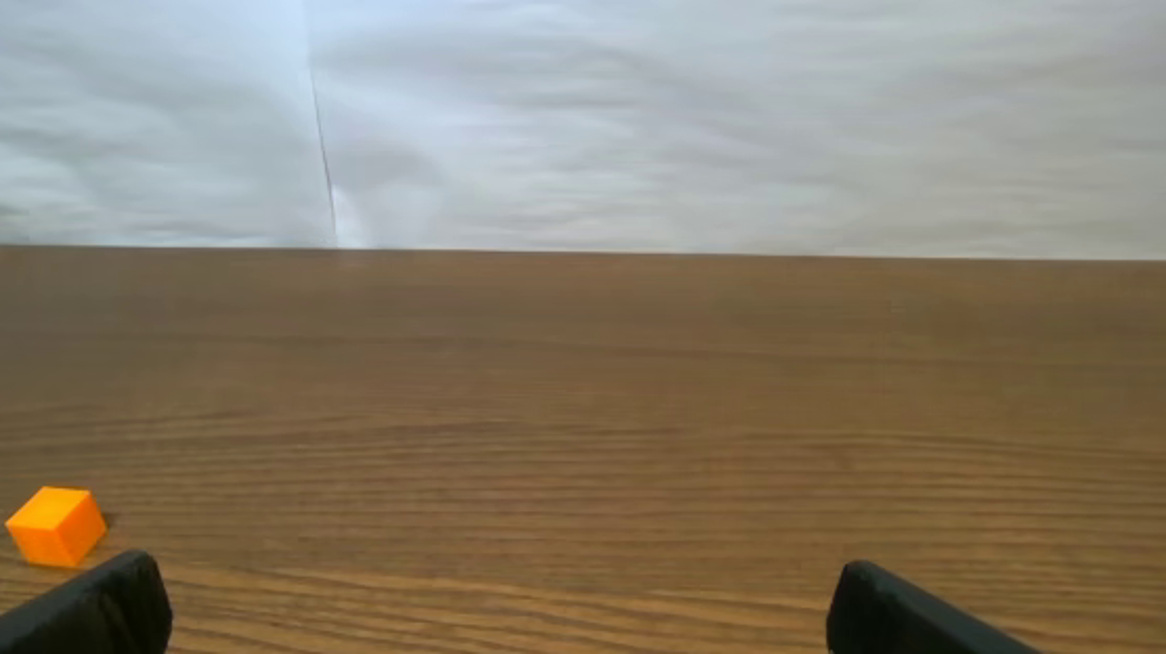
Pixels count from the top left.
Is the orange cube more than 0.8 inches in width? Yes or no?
Yes
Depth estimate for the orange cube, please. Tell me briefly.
Close to 12.4 inches.
